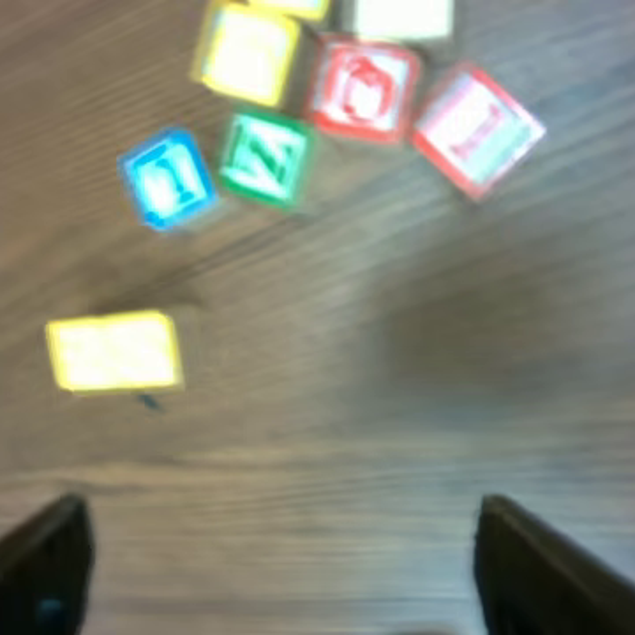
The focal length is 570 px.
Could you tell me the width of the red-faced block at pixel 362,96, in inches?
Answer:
1.3 in
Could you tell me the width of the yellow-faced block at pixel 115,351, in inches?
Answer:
1.2 in
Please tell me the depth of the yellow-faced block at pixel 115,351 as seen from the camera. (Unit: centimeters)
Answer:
23.9 cm
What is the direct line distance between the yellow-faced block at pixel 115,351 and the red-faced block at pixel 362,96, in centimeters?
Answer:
13.9 cm
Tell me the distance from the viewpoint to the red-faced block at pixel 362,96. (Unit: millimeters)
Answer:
190 mm
